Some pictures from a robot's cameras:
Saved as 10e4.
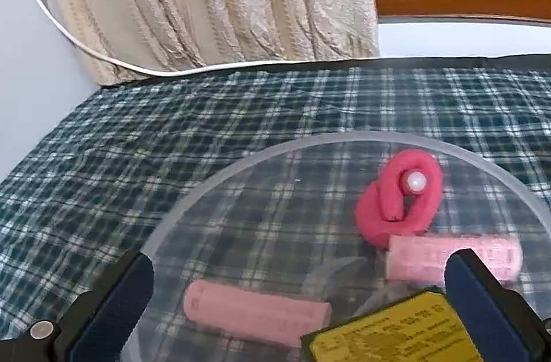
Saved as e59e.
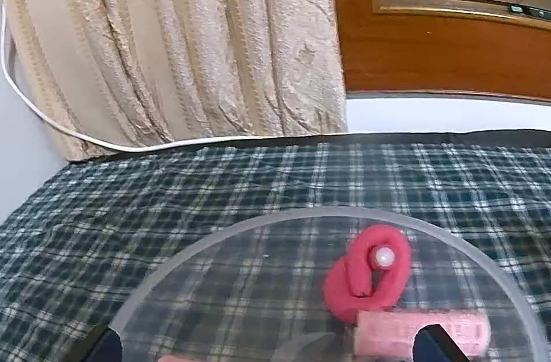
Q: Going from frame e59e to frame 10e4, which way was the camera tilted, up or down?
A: Down
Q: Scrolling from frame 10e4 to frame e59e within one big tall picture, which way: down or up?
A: Up
